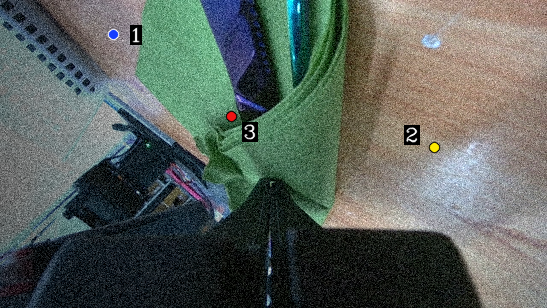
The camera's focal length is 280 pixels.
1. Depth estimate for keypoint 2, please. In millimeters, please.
around 67 millimeters
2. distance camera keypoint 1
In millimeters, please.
around 174 millimeters
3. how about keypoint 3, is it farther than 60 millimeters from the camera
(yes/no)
yes
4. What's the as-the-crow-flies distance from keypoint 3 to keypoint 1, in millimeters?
around 105 millimeters
